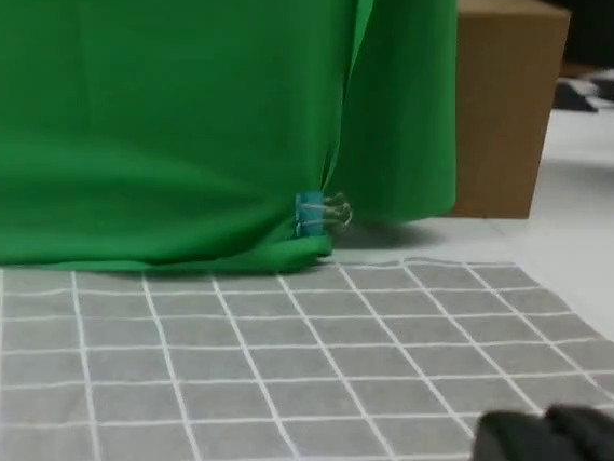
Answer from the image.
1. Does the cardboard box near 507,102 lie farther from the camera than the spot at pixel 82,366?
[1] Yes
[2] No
1
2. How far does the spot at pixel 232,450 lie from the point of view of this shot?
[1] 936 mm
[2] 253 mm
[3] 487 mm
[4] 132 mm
3
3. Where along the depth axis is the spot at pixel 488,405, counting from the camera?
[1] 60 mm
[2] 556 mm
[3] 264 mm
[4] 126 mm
2
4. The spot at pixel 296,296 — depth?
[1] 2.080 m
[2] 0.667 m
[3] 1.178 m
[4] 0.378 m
2
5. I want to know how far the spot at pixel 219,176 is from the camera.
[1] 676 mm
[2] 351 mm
1
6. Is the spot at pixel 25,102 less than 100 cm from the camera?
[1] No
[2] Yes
2
